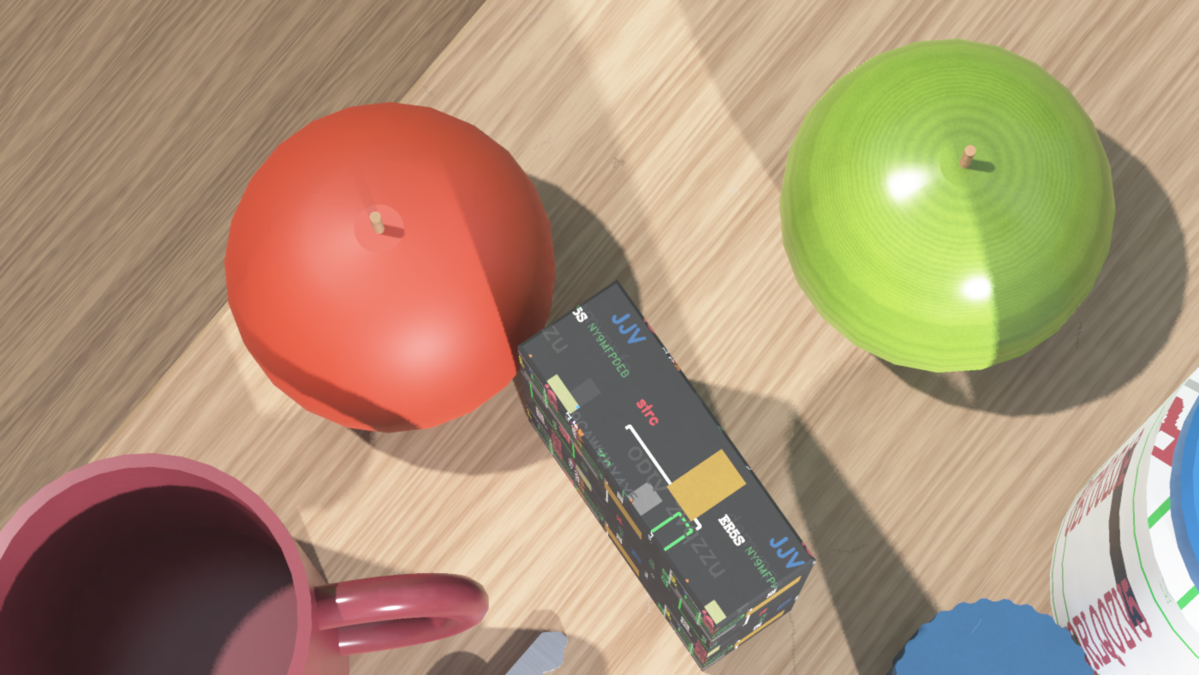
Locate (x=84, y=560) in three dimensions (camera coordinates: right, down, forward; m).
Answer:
(-0.122, 0.053, 0.668)

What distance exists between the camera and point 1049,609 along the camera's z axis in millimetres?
689

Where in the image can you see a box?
(661, 475)

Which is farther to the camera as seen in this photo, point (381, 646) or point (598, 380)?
point (381, 646)

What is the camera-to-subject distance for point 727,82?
71.9 centimetres

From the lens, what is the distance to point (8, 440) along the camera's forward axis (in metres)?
1.320

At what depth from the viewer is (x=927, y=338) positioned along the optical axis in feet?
2.134

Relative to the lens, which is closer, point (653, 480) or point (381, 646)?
point (653, 480)

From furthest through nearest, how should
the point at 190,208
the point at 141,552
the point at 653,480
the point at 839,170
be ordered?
the point at 190,208 > the point at 141,552 > the point at 839,170 > the point at 653,480

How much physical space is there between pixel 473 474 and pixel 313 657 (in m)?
0.101

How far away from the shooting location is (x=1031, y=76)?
0.654m

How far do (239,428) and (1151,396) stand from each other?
227mm

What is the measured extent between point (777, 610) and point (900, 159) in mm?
110

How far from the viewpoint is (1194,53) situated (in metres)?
0.720

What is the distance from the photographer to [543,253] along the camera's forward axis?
2.154 feet

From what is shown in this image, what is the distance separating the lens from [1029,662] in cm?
65.5

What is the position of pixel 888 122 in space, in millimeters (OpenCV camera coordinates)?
(66, -49, 644)

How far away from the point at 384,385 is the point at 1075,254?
0.530ft
